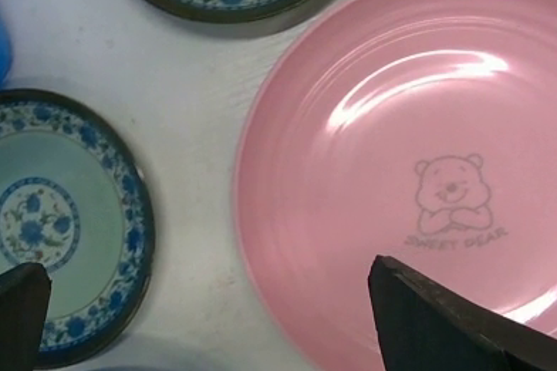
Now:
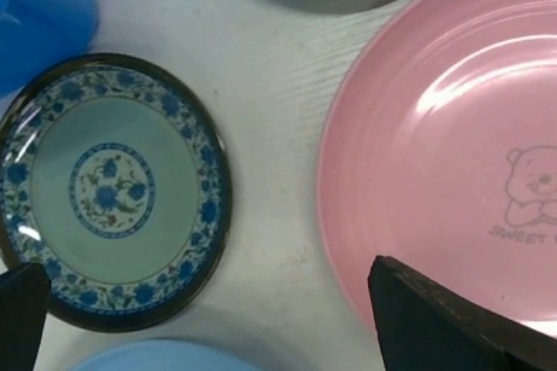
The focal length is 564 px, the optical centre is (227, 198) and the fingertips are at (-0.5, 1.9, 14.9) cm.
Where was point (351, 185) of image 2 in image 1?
[270, 205]
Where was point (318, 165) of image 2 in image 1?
[236, 188]
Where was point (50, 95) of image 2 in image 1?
out of view
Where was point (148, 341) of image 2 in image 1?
out of view
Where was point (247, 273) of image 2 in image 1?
[176, 299]
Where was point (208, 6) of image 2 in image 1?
[120, 37]
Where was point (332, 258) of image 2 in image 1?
[255, 279]
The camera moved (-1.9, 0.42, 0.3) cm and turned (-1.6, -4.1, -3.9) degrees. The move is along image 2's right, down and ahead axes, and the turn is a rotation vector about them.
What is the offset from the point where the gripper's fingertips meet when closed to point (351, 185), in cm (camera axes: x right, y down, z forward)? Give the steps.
Same point in image 1: (270, 205)
Lens distortion: small
Without the rotation = (270, 205) rotated by (1.6, 4.1, 3.9) degrees = (311, 194)
Parallax in x = 311 - 351 = -40 px
Pixels from centre = 311 - 227 = 84 px
Depth = (focal length * move right - pixels from centre * move ahead) / parallax = (564 * (-1.9) - 84 * 0.3) / (-40) = (-1071.6 - 25.2) / (-40) = -1096.8 / (-40) = 27.4 cm
Right of the camera = (x - centre x) * depth / focal length = (351 - 227) * 27.4 / 564 = 6.0 cm
Down from the camera = (y - centre y) * depth / focal length = (185 - 198) * 27.4 / 564 = -0.6 cm
From the fingertips = (right, down, depth) - fingertips = (6.0, -0.6, 27.4) - (-0.5, 1.9, 14.9) = (6.5, -2.5, 12.5) cm
Would the fingertips close on that exact spot? no
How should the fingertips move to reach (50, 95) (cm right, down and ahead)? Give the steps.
Same point in image 1: out of view, so can't triangulate
Depth by eye: about 31.5 cm
Right of the camera = (x - centre x) * depth / focal length = (50 - 227) * 31.5 / 564 = -9.9 cm
Down from the camera = (y - centre y) * depth / focal length = (95 - 198) * 31.5 / 564 = -5.8 cm
From the fingertips = (right, down, depth) - fingertips = (-9.9, -5.8, 31.5) - (-0.5, 1.9, 14.9) = (-9.4, -7.7, 16.6) cm
Would the fingertips close on that exact spot? no
